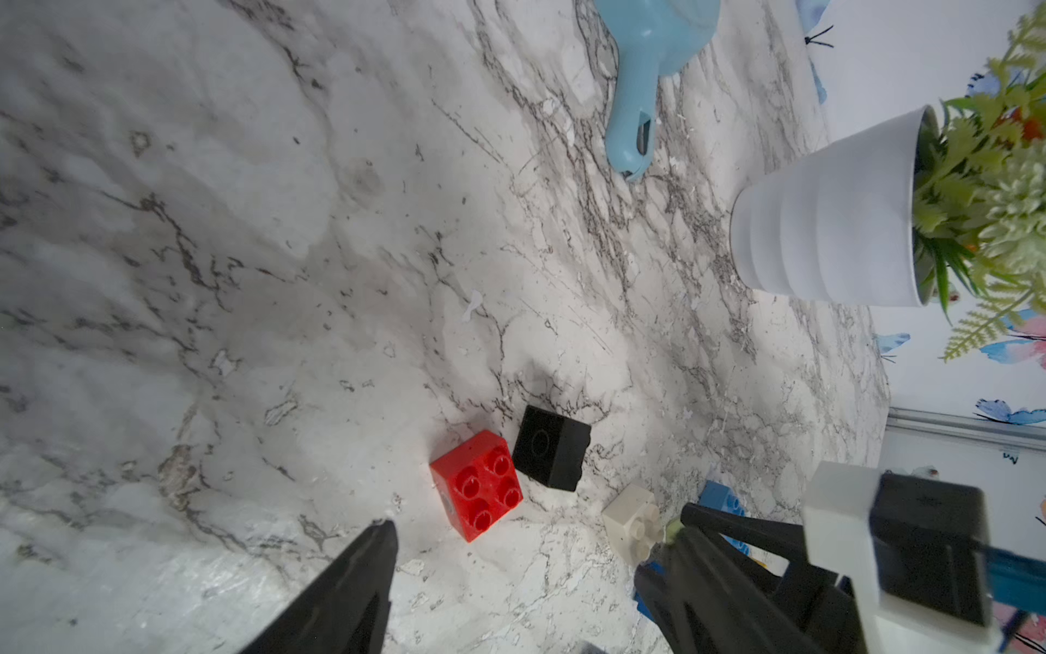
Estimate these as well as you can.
1. From this view, does the red brick at 480,484 appear narrower than 2 cm? (yes/no)
no
2. Is the tipped black brick at 552,446 too wide for fingers limited to a 5 cm opening? (yes/no)
no
3. Which 3D move takes the red brick at 480,484 to the tipped black brick at 552,446, stated as camera left/right, up/down and forward/back distances? A rough figure will do.
right 3 cm, then up 1 cm, then forward 2 cm
